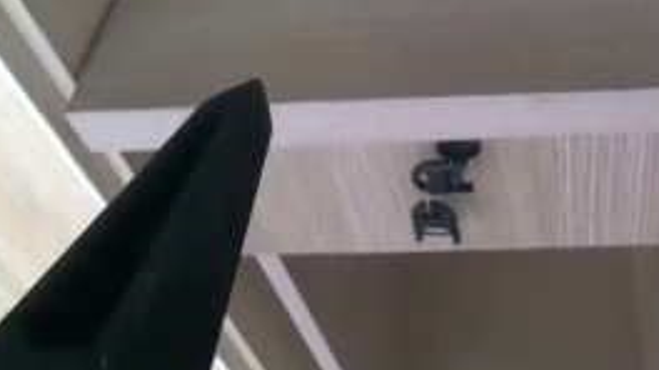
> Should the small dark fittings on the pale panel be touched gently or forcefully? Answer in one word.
Gently
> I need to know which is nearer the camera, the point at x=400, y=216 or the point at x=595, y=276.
point at x=400, y=216
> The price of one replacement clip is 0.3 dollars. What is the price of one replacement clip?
0.3 dollars
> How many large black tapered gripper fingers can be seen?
There is one large black tapered finger in view.
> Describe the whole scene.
A black tapered gripper finger reaches in from the lower left, in front of pale wood-look furniture with straight edges. Small dark fittings sit on a light panel with a streaky grain, and the surfaces above and below it are a darker grey-brown.
